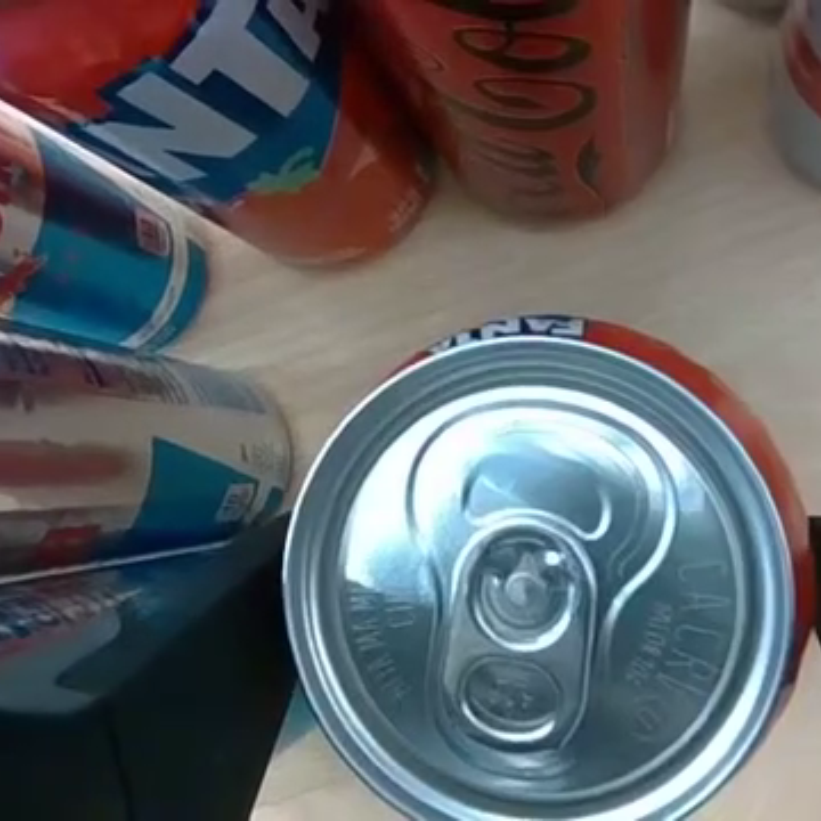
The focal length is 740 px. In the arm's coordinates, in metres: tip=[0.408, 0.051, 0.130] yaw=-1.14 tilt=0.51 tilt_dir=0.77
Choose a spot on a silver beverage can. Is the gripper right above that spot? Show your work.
Silver beverage can: at (550, 559)
Going straight down, the gripper lands at: (562, 546)
Offset right in the image ~ 0.002 m
Offset up in the image ~ -0.001 m
Image right, in the arm's axes = (cos(yaw), sin(yaw)) = (cos(-1.14), sin(-1.14)) = (0.418, -0.909)
Image up, in the arm's axes = (-sin(yaw), cos(yaw)) = (0.909, 0.418)
Move = offset right * image right + offset up * image up = 0.002 * (0.418, -0.909) + (-0.001) * (0.909, 0.418) = (0.000, -0.002) m
New position = tip + move = (0.408, 0.051) + (0.000, -0.002) = (0.408, 0.049) m
Distance to move = sqrt(0.000**2 + (-0.002)**2) = 0.002 m
Lined up (within 0.02 m)? 0.002 < 0.02, so yes
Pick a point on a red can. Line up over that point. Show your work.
Red can: at (541, 78)
Going straight down, the gripper lands at: (562, 546)
Offset right in the image ~ -0.003 m
Offset up in the image ~ 0.078 m
Image right, in the arm's axes = (cos(yaw), sin(yaw)) = (cos(-1.14), sin(-1.14)) = (0.418, -0.909)
Image up, in the arm's axes = (-sin(yaw), cos(yaw)) = (0.909, 0.418)
Move = offset right * image right + offset up * image up = -0.003 * (0.418, -0.909) + 0.078 * (0.909, 0.418) = (0.070, 0.035) m
New position = tip + move = (0.408, 0.051) + (0.070, 0.035) = (0.478, 0.086) m
Distance to move = sqrt(0.070**2 + 0.035**2) = 0.078 m
Lined up to begin with (within 0.02 m)? 0.078 >= 0.02, so no
